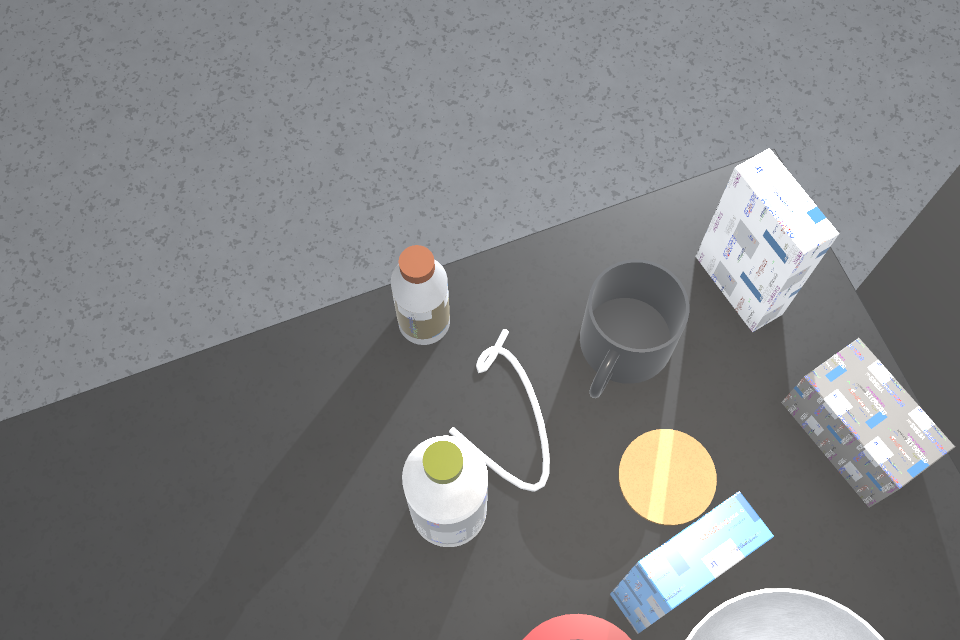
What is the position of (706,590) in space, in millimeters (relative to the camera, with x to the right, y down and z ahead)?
(196, 234, 913)

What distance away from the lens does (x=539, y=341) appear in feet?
3.278

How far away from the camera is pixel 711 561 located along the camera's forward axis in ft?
2.465

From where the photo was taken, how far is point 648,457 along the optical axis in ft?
3.126

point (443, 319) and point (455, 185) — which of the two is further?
point (455, 185)

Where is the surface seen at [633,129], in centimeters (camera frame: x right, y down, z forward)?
(29.0, -36.0, 199.1)

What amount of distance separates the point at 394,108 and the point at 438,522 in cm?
131.5

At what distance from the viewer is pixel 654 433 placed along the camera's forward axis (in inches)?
37.84

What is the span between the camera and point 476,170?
195.8 cm

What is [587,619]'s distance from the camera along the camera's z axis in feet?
2.811

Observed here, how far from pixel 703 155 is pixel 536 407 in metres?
1.135

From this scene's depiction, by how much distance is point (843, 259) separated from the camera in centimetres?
189.0

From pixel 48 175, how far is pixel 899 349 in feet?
5.015

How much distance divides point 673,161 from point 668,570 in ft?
4.346

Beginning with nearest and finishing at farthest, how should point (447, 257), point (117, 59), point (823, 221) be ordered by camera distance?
point (823, 221) < point (447, 257) < point (117, 59)

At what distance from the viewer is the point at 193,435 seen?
964mm

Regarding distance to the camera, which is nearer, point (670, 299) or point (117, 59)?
point (670, 299)
